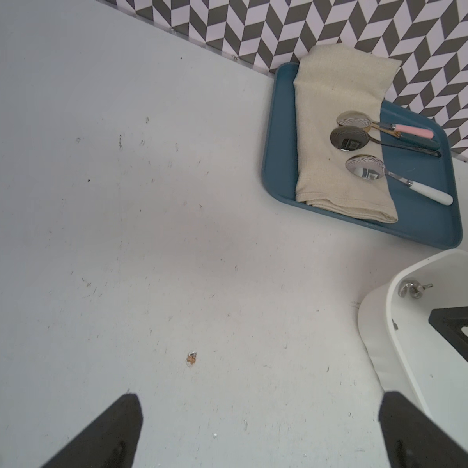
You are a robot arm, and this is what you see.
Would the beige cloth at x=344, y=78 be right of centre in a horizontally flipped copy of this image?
No.
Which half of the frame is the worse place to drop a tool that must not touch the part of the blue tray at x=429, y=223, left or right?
Right.
